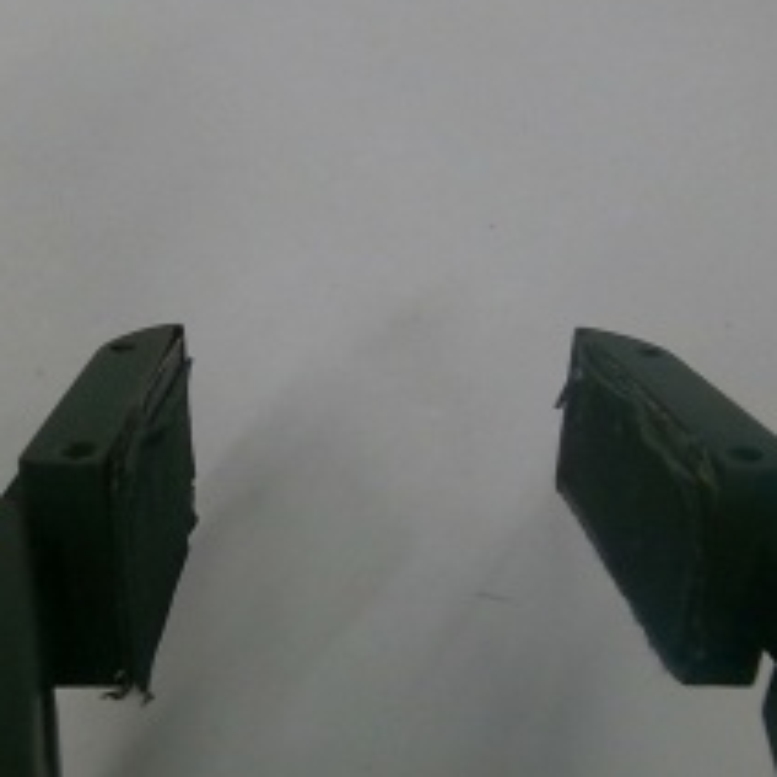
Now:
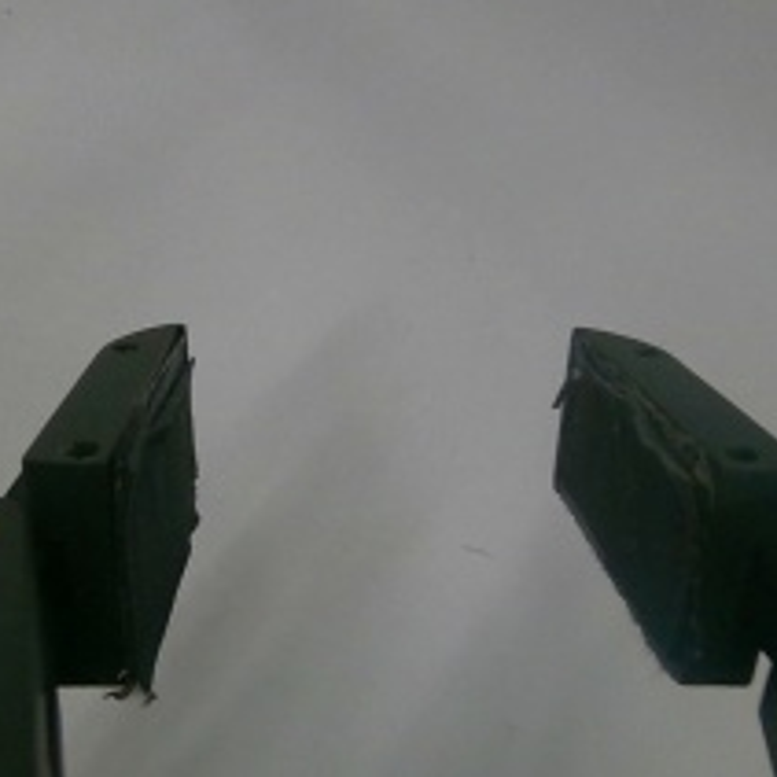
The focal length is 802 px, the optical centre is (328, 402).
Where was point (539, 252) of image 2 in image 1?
[573, 217]
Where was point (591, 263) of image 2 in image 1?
[637, 228]
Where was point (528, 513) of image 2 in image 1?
[555, 550]
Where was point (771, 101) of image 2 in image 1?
out of view
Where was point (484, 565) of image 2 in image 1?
[501, 616]
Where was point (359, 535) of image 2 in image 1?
[352, 585]
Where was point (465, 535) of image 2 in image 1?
[479, 581]
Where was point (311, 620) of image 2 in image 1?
[296, 690]
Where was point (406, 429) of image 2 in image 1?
[409, 451]
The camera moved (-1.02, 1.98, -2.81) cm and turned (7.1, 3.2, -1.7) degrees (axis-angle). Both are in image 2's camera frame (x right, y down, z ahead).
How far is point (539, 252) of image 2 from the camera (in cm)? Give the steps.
In image 1: (573, 217)
Lens distortion: small
Without the rotation = (573, 217) rotated by (-7.1, -3.2, 1.7) degrees = (524, 328)
Parallax in y = 328 - 252 = 76 px
Pixels from centre = 328 - 402 = -74 px
Depth = (focal length * move down - pixels from centre * move ahead) / parallax = (802 * 1.98 - (-74) * (-2.81)) / 76 = (1587.96 - 207.94) / 76 = 1380.02 / 76 = 18.2 cm
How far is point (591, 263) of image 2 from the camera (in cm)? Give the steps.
In image 1: (637, 228)
Lens distortion: small
Without the rotation = (637, 228) rotated by (-7.1, -3.2, 1.7) degrees = (585, 340)
Parallax in y = 340 - 263 = 77 px
Pixels from centre = 340 - 402 = -62 px
Depth = (focal length * move down - pixels from centre * move ahead) / parallax = (802 * 1.98 - (-62) * (-2.81)) / 77 = (1587.96 - 174.22) / 77 = 1413.74 / 77 = 18.4 cm
